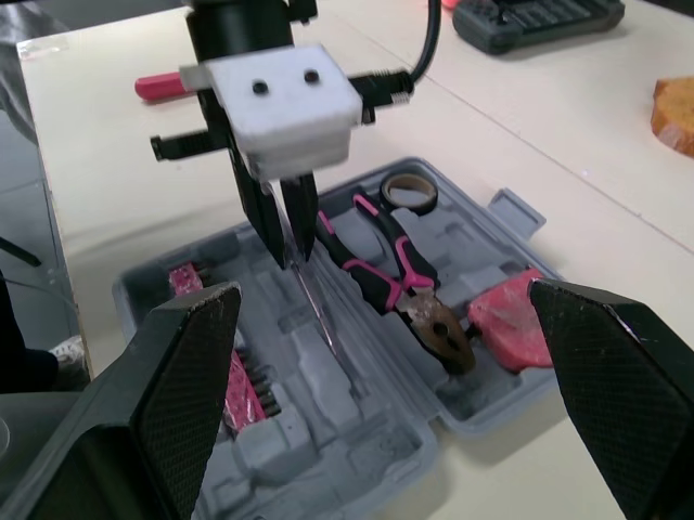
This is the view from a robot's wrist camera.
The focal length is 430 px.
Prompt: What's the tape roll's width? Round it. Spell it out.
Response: Four centimetres

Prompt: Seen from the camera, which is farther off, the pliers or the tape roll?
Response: The tape roll

